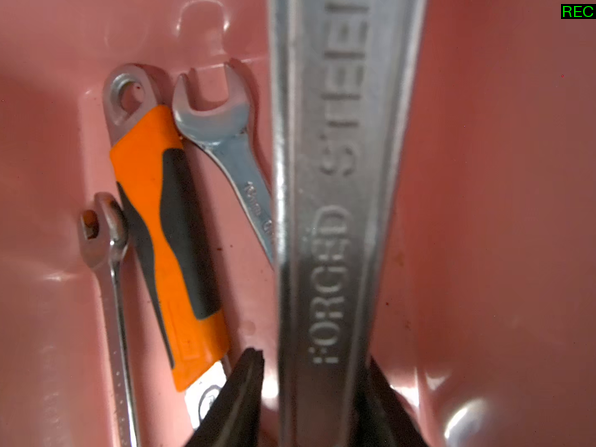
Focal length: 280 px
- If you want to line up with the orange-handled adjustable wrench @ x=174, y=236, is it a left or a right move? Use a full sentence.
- Aligning the TCP with the orange-handled adjustable wrench @ x=174, y=236 requires a shift to the left.
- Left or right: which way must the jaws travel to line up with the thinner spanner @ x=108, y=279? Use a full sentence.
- To center on the thinner spanner @ x=108, y=279, the arm must translate left.
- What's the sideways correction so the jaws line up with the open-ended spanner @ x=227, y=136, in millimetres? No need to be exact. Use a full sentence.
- Laterally, the open-ended spanner @ x=227, y=136 lies away from the gripper tips by 31 mm to the left.
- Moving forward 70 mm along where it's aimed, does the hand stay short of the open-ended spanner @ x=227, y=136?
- Nope
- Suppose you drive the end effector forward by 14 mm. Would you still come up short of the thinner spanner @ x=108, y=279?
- Yep
